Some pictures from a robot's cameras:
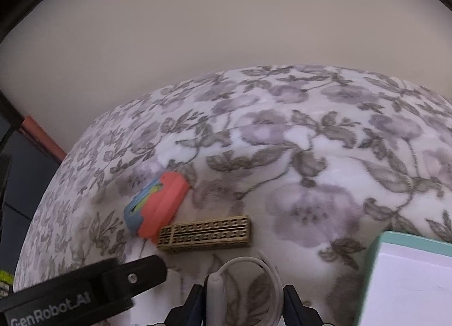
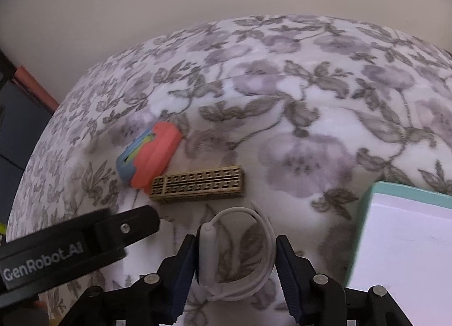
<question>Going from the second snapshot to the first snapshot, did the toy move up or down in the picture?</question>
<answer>Down</answer>
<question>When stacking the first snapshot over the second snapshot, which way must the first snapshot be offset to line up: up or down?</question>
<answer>Up</answer>
